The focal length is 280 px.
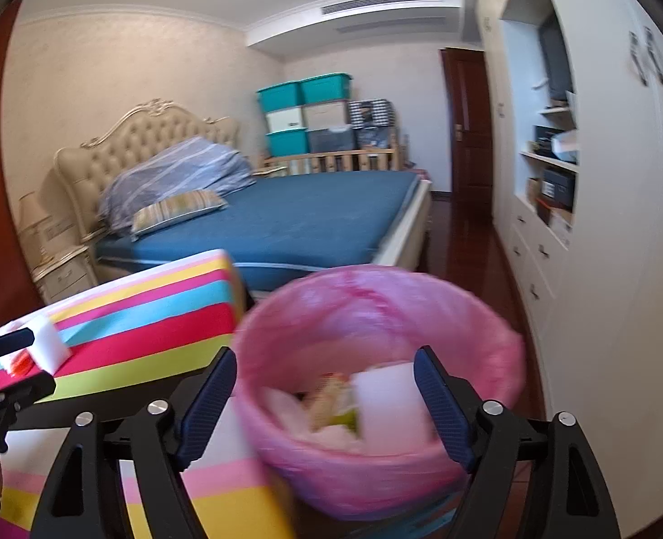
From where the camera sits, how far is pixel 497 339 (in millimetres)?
191

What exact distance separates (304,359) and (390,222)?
84.6 cm

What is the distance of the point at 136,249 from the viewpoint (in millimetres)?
1186

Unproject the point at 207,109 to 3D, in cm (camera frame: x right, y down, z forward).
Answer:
(-131.4, -173.9, 243.4)

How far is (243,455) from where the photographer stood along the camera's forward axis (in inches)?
6.01

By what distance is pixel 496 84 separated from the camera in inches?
63.55

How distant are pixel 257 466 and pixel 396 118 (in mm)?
4036

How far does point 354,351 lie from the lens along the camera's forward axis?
1.124 feet

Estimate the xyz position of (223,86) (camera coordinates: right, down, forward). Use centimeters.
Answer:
(-124.1, -215.4, 257.8)

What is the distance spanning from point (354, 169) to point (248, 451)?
10.637 ft

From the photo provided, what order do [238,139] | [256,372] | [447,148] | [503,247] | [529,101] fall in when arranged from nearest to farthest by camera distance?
1. [256,372]
2. [529,101]
3. [503,247]
4. [238,139]
5. [447,148]

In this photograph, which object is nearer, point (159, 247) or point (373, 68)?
point (159, 247)

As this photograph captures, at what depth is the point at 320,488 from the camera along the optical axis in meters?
0.126

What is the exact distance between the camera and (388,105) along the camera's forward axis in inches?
106.41

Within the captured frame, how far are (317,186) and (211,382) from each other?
1.694 meters

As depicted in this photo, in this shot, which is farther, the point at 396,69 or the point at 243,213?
the point at 396,69

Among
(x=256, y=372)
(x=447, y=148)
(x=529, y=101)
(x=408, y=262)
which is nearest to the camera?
(x=256, y=372)

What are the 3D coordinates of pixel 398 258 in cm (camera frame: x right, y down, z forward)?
(23.1, -3.9, 94.2)

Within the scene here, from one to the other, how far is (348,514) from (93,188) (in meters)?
2.306

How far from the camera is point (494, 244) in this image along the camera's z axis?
2170mm

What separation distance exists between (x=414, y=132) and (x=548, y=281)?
3.141 meters

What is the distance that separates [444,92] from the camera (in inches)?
116.00

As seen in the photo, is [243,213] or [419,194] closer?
[243,213]
